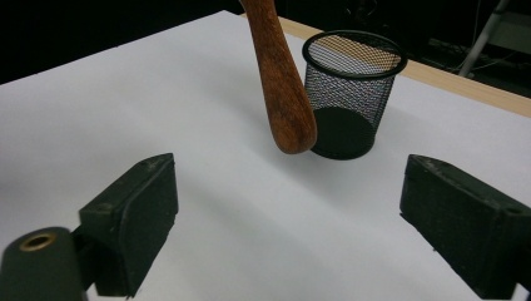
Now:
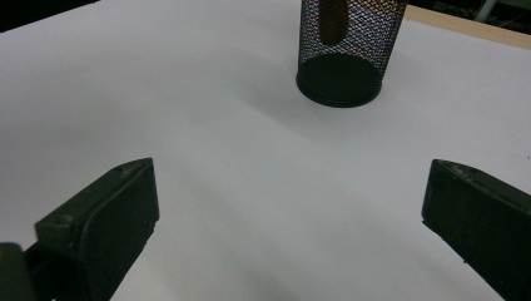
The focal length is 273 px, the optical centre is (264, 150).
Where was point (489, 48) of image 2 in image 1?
[470, 105]
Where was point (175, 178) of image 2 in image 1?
[192, 222]
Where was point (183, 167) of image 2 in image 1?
[199, 212]
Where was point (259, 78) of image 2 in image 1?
[266, 128]
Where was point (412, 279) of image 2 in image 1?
out of view
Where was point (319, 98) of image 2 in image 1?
[320, 150]
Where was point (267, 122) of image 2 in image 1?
[273, 171]
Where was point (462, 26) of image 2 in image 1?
[448, 81]
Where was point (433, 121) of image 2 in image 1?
hidden
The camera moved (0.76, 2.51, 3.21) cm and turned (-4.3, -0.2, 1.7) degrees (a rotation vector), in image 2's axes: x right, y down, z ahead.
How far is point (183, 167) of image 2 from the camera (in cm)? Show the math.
Match in image 1: (199, 212)
Lens distortion: small
With the camera's turn undone = (199, 212) rotated by (4.3, 0.2, -1.7) degrees = (202, 193)
Parallax in y = 193 - 167 = 26 px
Pixels from centre = 193 - 150 = 43 px
Depth = (focal length × move down - pixels from centre × move ahead) / parallax = (273 × 2.51 - 43 × 3.21) / 26 = (685.23 - 138.03) / 26 = 547.2 / 26 = 21.0 cm
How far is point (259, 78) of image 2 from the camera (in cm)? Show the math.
Match in image 1: (266, 128)
Lens distortion: small
With the camera's turn undone = (266, 128) rotated by (4.3, 0.2, -1.7) degrees = (266, 107)
Parallax in y = 107 - 78 = 29 px
Pixels from centre = 107 - 150 = -43 px
Depth = (focal length × move down - pixels from centre × move ahead) / parallax = (273 × 2.51 - (-43) × 3.21) / 29 = (685.23 - (-138.03)) / 29 = 823.26 / 29 = 28.4 cm
